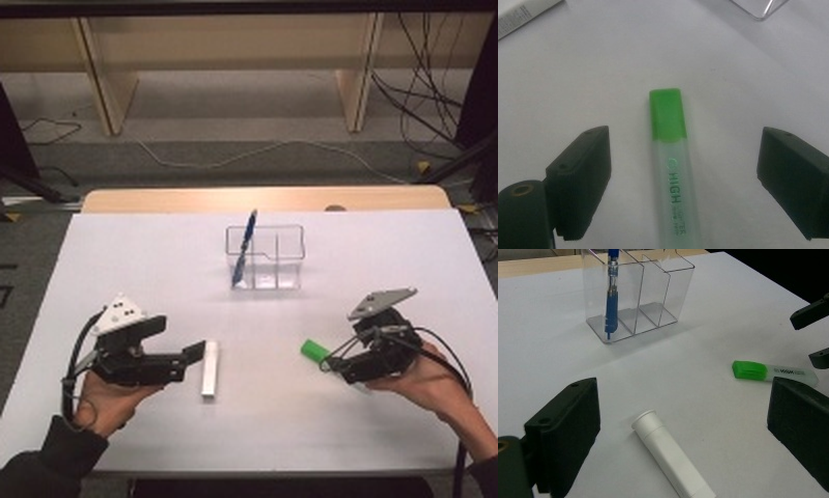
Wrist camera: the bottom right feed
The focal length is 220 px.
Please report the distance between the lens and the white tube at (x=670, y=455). 0.182 m
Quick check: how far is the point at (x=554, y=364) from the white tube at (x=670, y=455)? 0.160 m
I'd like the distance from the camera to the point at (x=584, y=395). 0.082 m
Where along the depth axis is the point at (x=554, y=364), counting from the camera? 0.245 m
